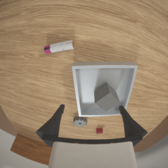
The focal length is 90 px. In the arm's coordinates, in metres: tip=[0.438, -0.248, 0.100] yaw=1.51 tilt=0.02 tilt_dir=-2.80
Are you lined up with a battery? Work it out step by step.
Battery: at (59, 47)
Going straight down, the gripper lands at: (91, 69)
Offset right in the image ~ -0.073 m
Offset up in the image ~ 0.063 m
Image right, in the arm's axes = (cos(yaw), sin(yaw)) = (cos(1.51), sin(1.51)) = (0.061, 0.998)
Image up, in the arm's axes = (-sin(yaw), cos(yaw)) = (-0.998, 0.061)
Move = offset right * image right + offset up * image up = -0.073 * (0.061, 0.998) + 0.063 * (-0.998, 0.061) = (-0.067, -0.069) m
Target = tip + move = (0.438, -0.248) + (-0.067, -0.069) = (0.371, -0.317) m
Length of the move = sqrt((-0.067)**2 + (-0.069)**2) = 0.096 m
Lined up (within 0.02 m)? 0.096 >= 0.02, so no
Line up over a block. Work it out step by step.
Block: at (106, 97)
Going straight down, the gripper lands at: (91, 69)
Offset right in the image ~ 0.040 m
Offset up in the image ~ -0.051 m
Image right, in the arm's axes = (cos(yaw), sin(yaw)) = (cos(1.51), sin(1.51)) = (0.061, 0.998)
Image up, in the arm's axes = (-sin(yaw), cos(yaw)) = (-0.998, 0.061)
Move = offset right * image right + offset up * image up = 0.040 * (0.061, 0.998) + (-0.051) * (-0.998, 0.061) = (0.053, 0.037) m
Target = tip + move = (0.438, -0.248) + (0.053, 0.037) = (0.491, -0.211) m
Length of the move = sqrt(0.053**2 + 0.037**2) = 0.065 m
Lined up already (within 0.02 m)? 0.065 >= 0.02, so no
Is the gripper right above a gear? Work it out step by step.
Gear: at (80, 121)
Going straight down, the gripper lands at: (91, 69)
Offset right in the image ~ -0.028 m
Offset up in the image ~ -0.208 m
Image right, in the arm's axes = (cos(yaw), sin(yaw)) = (cos(1.51), sin(1.51)) = (0.061, 0.998)
Image up, in the arm's axes = (-sin(yaw), cos(yaw)) = (-0.998, 0.061)
Move = offset right * image right + offset up * image up = -0.028 * (0.061, 0.998) + (-0.208) * (-0.998, 0.061) = (0.206, -0.041) m
Target = tip + move = (0.438, -0.248) + (0.206, -0.041) = (0.644, -0.289) m
Length of the move = sqrt(0.206**2 + (-0.041)**2) = 0.210 m
Lined up (within 0.02 m)? 0.210 >= 0.02, so no
